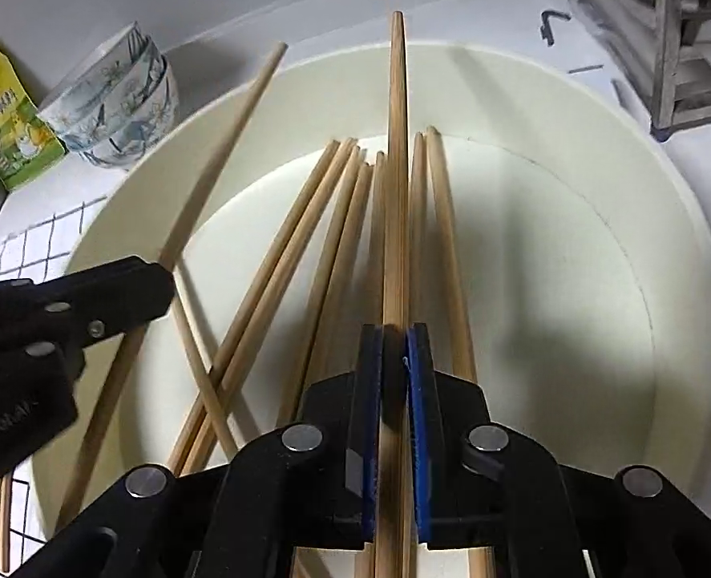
1. Would the spot at pixel <477, 286> be farther from the viewpoint than the spot at pixel <295, 232>?
No
2. How far off is the cream basin at <693, 290> from whoever took this picture (inches)?
5.1
3. Using depth, how far is the spot at pixel <503, 135> from the cream basin at <693, 290> (inches)?
5.2
4. How much further from the camera does the spot at pixel <503, 135> appear to be than the spot at pixel <242, 577> (inches)?
7.0
5. which one closer to camera, the spot at pixel <335, 154> or the spot at pixel <88, 60>?
spot at pixel <335, 154>
6. the depth at the spot at pixel <315, 462> (inches)?
3.1
7. Estimate the real-world distance between the spot at pixel <335, 154> and the spot at pixel <88, 60>. (Unit: inches)
11.6
8. How far apart are the spot at pixel <315, 462> and the spot at pixel <295, 232> in real space, point to point (inches)?
7.6
